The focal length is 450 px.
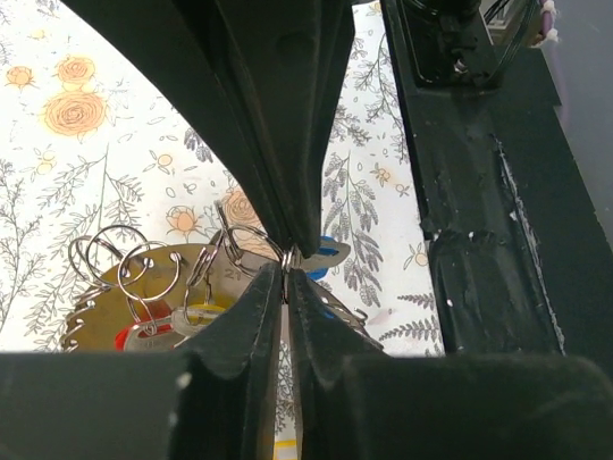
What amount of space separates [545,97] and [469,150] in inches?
3.62

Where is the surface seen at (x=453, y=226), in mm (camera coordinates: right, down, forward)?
(96, -2, 294)

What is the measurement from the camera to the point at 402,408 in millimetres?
32

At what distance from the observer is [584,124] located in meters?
0.35

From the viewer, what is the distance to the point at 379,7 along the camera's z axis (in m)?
0.38

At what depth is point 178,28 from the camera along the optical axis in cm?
8.3

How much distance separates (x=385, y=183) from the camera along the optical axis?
30.2 centimetres

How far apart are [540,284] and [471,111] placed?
0.457 feet

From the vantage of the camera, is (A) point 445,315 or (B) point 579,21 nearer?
(A) point 445,315

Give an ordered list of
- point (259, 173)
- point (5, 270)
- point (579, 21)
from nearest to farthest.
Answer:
point (259, 173) < point (5, 270) < point (579, 21)

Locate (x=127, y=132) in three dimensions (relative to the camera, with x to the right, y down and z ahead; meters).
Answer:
(-0.123, -0.067, 0.299)

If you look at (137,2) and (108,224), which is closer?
(137,2)

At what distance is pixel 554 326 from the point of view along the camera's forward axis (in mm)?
270

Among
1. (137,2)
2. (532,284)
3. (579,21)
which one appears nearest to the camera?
(137,2)

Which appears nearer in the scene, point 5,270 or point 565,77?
point 5,270

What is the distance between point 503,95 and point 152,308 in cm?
31.3

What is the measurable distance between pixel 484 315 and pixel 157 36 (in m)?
0.25

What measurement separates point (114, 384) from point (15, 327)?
0.826 ft

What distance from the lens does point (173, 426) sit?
33 millimetres

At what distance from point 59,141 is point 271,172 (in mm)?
236

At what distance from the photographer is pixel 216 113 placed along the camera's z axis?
0.342ft

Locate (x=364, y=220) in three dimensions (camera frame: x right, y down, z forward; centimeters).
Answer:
(3.7, -0.6, 28.7)

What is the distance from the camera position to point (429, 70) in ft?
1.14
